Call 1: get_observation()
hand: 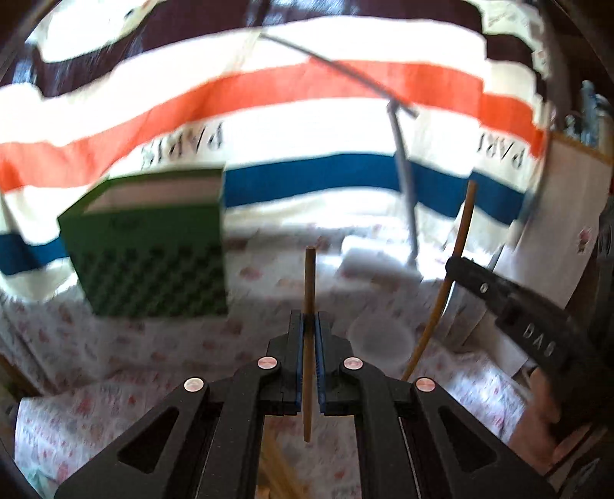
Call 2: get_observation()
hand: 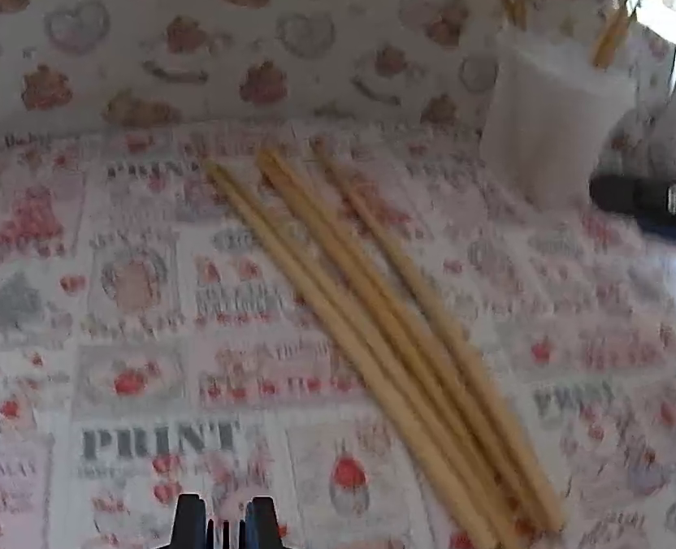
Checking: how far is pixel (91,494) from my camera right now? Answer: About 0.129 m
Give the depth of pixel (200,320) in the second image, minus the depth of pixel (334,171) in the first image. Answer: -0.140 m
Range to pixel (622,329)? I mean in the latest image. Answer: About 0.248 m
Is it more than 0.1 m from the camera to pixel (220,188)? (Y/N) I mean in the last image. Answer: Y
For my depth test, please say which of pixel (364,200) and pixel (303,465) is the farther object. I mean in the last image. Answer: Pixel (364,200)
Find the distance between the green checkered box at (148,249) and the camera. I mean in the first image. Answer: About 0.173 m
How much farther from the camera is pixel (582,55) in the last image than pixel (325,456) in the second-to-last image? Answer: 0.095 m
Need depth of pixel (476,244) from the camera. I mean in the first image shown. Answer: About 0.323 m
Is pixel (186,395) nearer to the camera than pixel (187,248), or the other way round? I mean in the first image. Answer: Pixel (186,395)
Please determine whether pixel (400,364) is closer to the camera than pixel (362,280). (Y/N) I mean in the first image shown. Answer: Y
